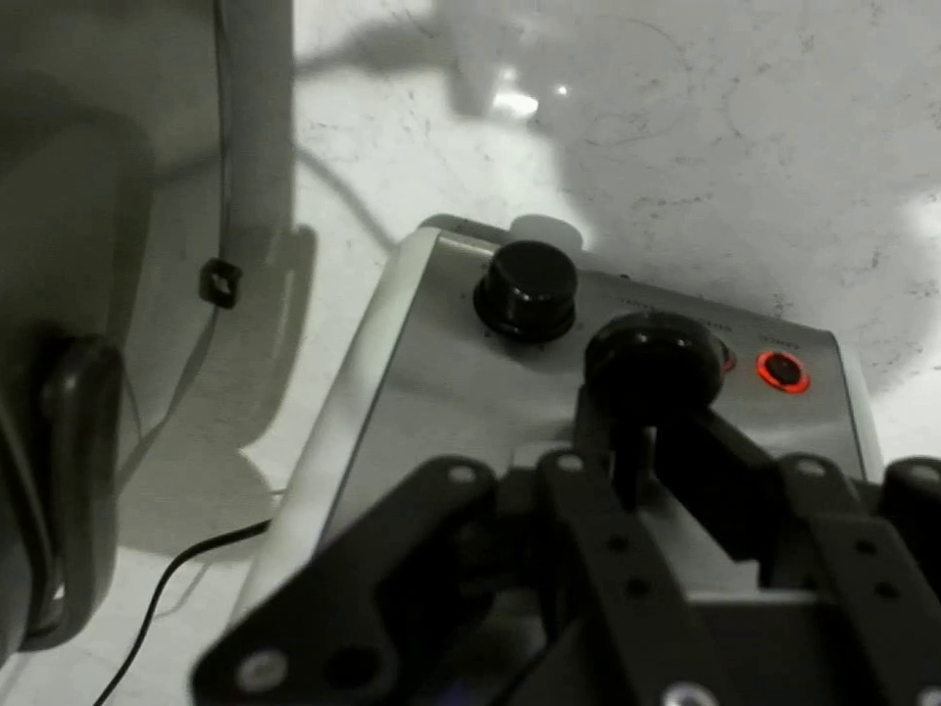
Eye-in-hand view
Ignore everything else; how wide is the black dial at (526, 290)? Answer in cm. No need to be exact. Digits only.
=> 3
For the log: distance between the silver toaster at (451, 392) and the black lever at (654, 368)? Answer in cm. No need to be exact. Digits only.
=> 5
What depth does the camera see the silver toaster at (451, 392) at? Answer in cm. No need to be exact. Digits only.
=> 18
